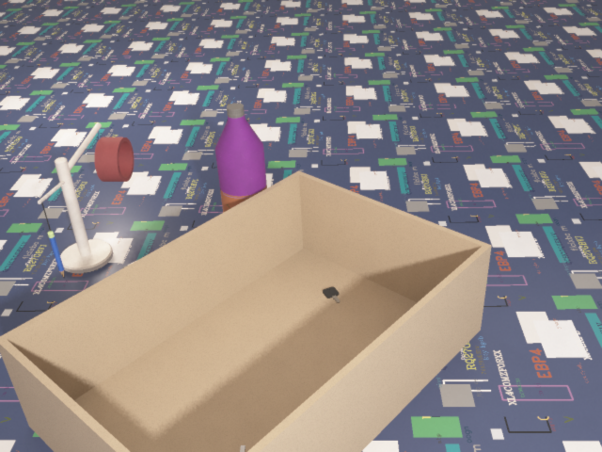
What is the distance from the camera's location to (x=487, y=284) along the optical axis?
1202mm

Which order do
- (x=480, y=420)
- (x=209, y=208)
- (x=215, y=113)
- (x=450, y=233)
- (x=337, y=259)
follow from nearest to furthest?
(x=480, y=420) → (x=450, y=233) → (x=337, y=259) → (x=209, y=208) → (x=215, y=113)

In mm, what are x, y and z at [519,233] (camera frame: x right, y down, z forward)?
(442, 14, 1338)

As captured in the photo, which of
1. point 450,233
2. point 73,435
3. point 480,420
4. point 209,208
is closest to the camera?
point 73,435

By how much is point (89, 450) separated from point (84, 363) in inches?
8.94

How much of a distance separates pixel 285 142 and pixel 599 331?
3.068 feet

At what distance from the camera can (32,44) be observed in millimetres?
2609

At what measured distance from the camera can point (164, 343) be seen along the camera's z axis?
1.106m

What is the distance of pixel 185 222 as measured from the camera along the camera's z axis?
1.431 meters

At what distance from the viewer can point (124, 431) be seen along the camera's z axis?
95.2 centimetres

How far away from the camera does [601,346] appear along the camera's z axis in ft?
3.467

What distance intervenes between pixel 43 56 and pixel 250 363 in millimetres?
1880

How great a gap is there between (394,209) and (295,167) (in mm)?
554

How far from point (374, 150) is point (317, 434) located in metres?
1.009

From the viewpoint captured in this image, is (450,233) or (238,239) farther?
(238,239)

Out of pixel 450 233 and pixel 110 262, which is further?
pixel 110 262

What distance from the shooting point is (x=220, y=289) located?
1176 mm

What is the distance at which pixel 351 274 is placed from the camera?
4.076 ft

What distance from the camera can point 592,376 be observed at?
100.4 centimetres

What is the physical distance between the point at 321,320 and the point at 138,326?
304 millimetres

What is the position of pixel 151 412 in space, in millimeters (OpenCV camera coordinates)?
(-221, 276, 979)

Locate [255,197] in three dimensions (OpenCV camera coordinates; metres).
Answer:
(-0.081, -0.051, 1.169)
